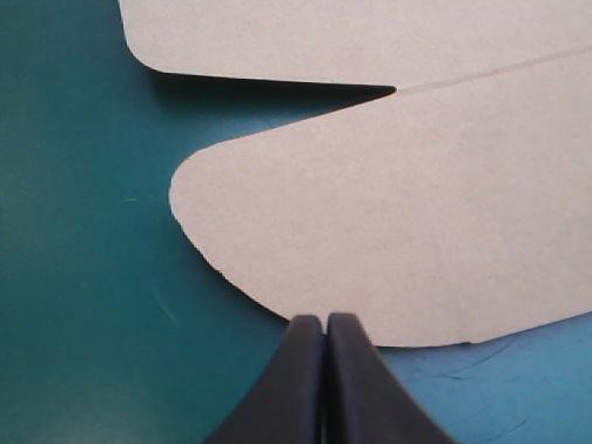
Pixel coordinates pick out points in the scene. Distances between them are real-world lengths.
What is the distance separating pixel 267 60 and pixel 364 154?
0.057 metres

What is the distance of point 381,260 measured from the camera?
21.4 cm

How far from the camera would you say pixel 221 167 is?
0.227 metres

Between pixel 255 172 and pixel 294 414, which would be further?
pixel 255 172

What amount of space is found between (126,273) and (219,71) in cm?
8.9

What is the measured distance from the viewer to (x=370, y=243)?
0.216m

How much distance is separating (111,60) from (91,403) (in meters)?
0.136

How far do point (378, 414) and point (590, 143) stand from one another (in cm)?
18.3

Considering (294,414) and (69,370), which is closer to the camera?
(294,414)

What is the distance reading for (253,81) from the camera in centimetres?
24.0

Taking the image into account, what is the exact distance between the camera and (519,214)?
216 mm

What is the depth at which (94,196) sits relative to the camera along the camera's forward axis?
23.1cm

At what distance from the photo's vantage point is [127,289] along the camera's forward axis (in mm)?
220

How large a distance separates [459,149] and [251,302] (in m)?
0.099

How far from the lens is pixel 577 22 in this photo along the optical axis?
23.5 cm

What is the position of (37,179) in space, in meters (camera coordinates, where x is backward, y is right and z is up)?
(-0.234, -0.101, 0.017)

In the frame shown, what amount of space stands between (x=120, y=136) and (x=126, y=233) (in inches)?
1.59

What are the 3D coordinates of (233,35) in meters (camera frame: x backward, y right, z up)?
(-0.243, -0.026, 0.078)

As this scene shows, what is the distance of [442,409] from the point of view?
0.203 meters

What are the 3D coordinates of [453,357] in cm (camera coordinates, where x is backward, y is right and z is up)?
(-20.7, 5.6, -4.8)
